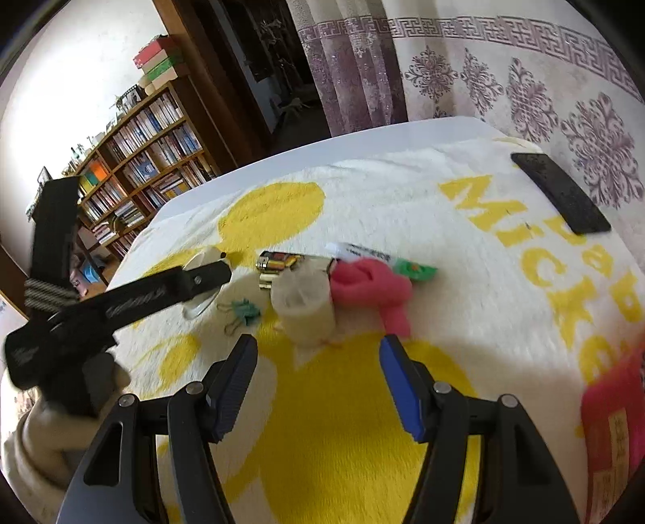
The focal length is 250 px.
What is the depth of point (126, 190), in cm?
138.1
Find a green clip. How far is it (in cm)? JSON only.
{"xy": [246, 315], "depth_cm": 20.3}
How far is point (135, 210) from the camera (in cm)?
153.2
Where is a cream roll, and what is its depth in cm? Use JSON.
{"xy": [306, 306], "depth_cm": 14.4}
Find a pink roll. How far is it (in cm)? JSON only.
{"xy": [373, 288], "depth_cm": 15.2}
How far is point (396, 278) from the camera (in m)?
0.156
